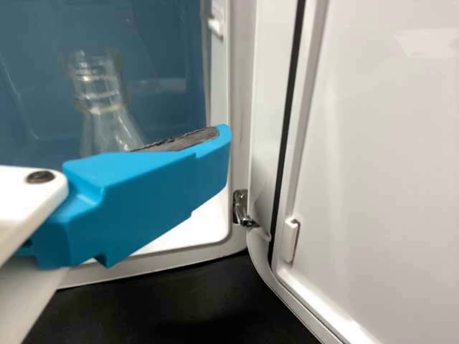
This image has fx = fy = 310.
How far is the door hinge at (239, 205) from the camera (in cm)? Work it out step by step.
Physical span ≈ 2.8 cm
Opposite edges: (235, 191), (246, 226)
Apparent span = √((246 - 235)² + (226 - 191)²) = 37 px
Depth = focal length × physical span / apparent span = 310 × 2.8 / 37 = 23.5 cm
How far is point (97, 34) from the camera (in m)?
0.34
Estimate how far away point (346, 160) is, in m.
0.15
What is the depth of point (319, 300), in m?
0.20
